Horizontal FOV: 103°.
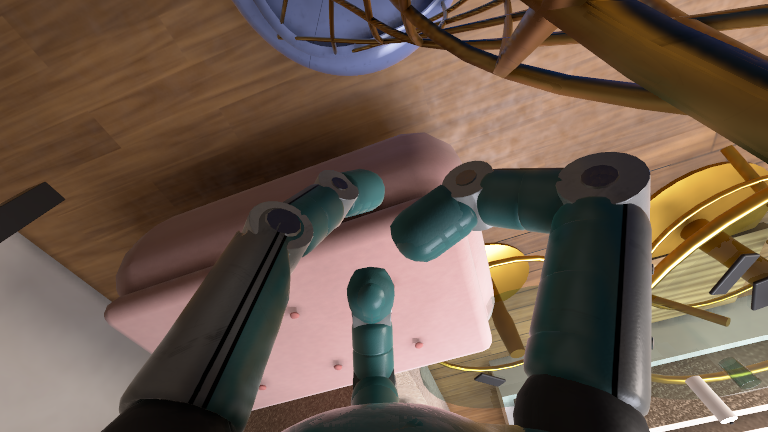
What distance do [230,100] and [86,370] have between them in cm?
125.0

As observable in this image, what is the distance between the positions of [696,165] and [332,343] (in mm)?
1540

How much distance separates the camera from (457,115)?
1.035m

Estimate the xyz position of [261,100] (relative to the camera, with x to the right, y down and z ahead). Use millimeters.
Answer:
(-386, -364, 963)

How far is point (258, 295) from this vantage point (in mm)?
63

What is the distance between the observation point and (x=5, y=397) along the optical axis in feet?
3.289

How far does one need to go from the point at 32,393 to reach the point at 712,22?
1808mm

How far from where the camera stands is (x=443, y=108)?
3.342 ft

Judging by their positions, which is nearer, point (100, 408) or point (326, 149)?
point (326, 149)

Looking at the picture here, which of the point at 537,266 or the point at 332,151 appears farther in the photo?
the point at 537,266

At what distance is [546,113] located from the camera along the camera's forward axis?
1054 millimetres

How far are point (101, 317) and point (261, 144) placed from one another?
1.117 m

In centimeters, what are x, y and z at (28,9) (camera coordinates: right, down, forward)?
(-92.5, -53.7, 79.6)

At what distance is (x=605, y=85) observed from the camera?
12.6 cm

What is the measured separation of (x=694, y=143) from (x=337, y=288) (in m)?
1.432

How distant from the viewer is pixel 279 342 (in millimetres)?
839

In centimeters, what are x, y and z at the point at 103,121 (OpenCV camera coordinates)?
(-88.4, -29.8, 96.4)

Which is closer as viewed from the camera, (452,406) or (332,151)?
(332,151)

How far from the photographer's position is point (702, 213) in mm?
1327

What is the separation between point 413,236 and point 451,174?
24mm

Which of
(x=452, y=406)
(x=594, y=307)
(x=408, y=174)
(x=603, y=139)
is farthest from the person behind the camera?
(x=452, y=406)

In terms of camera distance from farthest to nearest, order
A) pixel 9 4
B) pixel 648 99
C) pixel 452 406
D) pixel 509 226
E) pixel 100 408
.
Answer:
pixel 452 406 → pixel 100 408 → pixel 9 4 → pixel 648 99 → pixel 509 226

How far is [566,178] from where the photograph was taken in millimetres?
74
